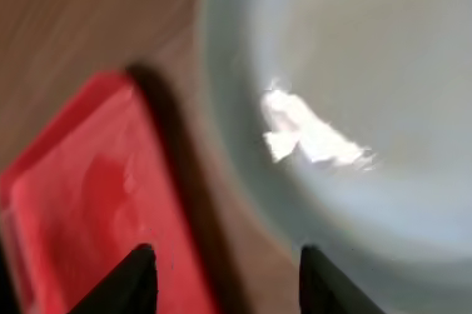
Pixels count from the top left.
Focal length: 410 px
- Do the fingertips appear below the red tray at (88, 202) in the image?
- Yes.
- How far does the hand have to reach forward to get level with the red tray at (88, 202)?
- 22.5 cm.
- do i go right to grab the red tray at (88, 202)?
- No.
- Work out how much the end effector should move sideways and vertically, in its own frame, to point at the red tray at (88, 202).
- 12.7 cm to the left, 15.2 cm down.
